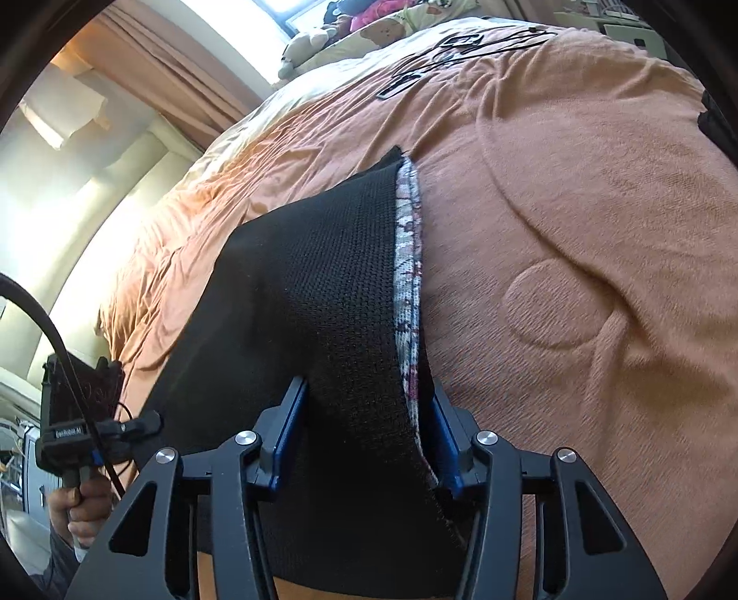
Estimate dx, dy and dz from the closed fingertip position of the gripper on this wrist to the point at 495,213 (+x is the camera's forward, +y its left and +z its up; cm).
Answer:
(1.5, -6.9, 9.5)

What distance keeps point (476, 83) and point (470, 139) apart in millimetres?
107

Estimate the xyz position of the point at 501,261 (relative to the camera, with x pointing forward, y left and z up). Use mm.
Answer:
(129, -64, 28)

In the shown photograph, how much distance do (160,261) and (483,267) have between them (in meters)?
1.01

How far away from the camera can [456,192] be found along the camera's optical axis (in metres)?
0.17

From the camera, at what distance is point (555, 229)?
117mm

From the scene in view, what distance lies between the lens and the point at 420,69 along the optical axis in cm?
33.1

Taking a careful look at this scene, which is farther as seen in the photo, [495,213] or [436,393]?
[495,213]

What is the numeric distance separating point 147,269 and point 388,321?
1.01 m

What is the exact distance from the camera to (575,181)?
12.0 centimetres

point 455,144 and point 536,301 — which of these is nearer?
point 536,301

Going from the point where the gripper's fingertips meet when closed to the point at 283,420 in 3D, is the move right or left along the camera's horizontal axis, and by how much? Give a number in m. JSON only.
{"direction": "left", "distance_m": 0.029}

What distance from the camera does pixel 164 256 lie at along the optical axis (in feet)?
2.67

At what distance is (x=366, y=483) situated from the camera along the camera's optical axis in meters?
0.10

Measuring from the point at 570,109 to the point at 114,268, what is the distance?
1.52 meters

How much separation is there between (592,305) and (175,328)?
0.60m

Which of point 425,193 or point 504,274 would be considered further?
point 425,193

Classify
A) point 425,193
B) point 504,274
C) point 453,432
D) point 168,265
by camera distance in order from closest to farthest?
point 453,432 < point 504,274 < point 425,193 < point 168,265

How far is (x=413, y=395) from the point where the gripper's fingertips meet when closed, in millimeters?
31

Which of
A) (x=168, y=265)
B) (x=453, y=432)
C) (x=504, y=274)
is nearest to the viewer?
(x=453, y=432)

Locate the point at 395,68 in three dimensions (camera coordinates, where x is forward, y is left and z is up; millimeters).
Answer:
(424, -59, 495)

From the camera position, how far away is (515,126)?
6.68 inches

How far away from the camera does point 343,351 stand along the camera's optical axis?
0.393 feet

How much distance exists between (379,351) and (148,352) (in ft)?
2.25

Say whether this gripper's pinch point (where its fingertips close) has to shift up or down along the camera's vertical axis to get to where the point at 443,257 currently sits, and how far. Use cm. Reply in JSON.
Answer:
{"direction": "up", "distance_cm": 7.0}

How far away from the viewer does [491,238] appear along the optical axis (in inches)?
5.47

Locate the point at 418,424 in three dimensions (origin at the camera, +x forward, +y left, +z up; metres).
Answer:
(0.101, -0.019, -0.037)
